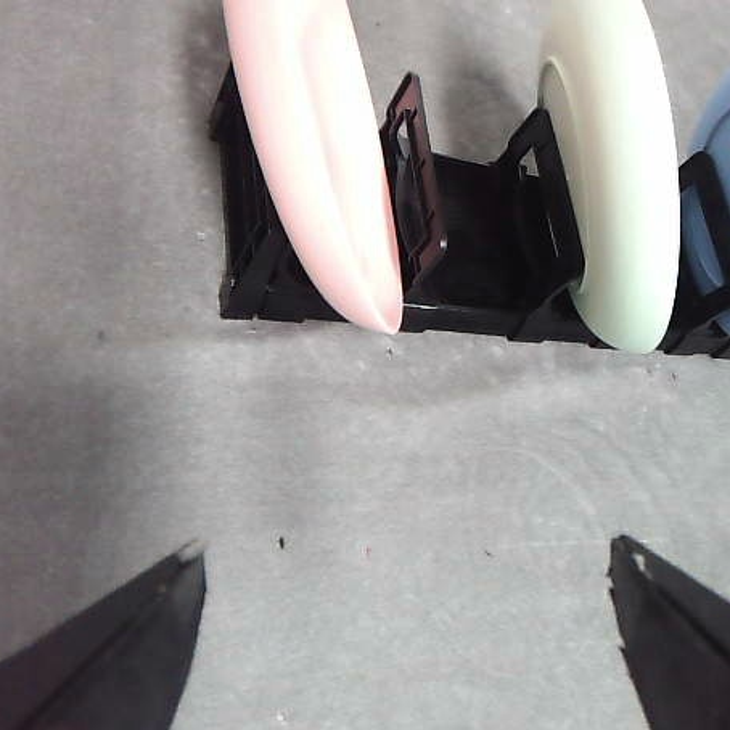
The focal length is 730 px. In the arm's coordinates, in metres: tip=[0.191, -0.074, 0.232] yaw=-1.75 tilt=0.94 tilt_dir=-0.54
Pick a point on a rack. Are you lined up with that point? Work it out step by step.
Rack: at (488, 237)
Where the gripper would land if lowered straight down: (183, 692)
Gap right in the picture: about 0.137 m
Gap up in the picture: about 0.258 m
Picture right, in the arm's axes = (cos(yaw), sin(yaw)) = (cos(-1.75), sin(-1.75)) = (-0.178, -0.984)
Picture up, in the arm's axes = (-sin(yaw), cos(yaw)) = (0.984, -0.178)
Move = gap right * picture right + gap up * picture up = 0.137 * (-0.178, -0.984) + 0.258 * (0.984, -0.178) = (0.229, -0.181) m
Target = tip + move = (0.191, -0.074) + (0.229, -0.181) = (0.420, -0.255) m
Distance to move = sqrt(0.229^2 + (-0.181)^2) = 0.292 m
Lined up (within 0.02 m)? 0.292 >= 0.02, so no
